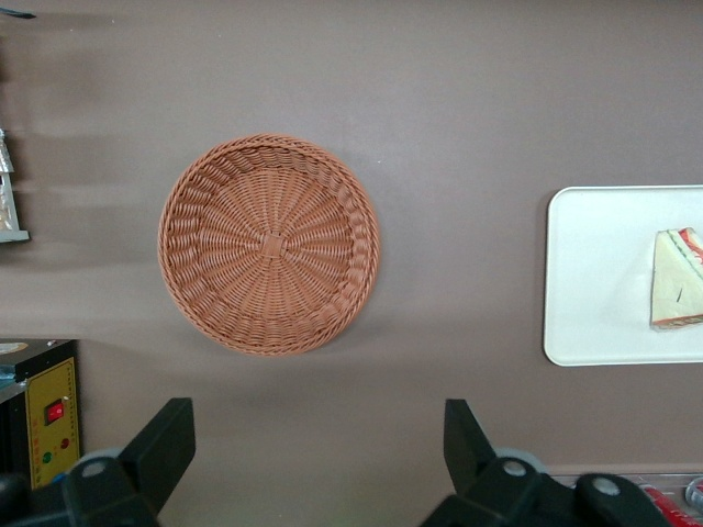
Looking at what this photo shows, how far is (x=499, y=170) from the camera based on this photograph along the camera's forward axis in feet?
1.996

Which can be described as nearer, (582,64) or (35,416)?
(35,416)

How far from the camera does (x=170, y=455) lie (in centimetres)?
12.9

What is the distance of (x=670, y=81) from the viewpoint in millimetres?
599

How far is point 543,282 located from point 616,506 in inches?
22.98

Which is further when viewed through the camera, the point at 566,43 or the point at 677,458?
the point at 677,458

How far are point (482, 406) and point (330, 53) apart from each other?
22.06 inches

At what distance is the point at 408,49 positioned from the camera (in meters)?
0.588

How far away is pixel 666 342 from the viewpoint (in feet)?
2.098

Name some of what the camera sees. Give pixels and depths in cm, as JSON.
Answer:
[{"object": "tray", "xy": [583, 318], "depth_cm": 63.3}, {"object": "basket", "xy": [269, 244], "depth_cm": 60.1}]

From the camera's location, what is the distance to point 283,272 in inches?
23.85

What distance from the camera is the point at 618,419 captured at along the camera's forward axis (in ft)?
2.141

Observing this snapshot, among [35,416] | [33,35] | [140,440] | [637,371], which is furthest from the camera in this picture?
[637,371]

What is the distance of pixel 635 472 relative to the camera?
66.2 cm

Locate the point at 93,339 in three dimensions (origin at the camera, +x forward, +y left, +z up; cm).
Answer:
(62.3, 38.4, -10.4)

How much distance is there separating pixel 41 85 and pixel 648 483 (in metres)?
1.069

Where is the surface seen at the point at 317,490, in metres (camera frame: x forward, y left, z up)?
(0.655, 0.056, -0.342)

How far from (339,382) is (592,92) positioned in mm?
554
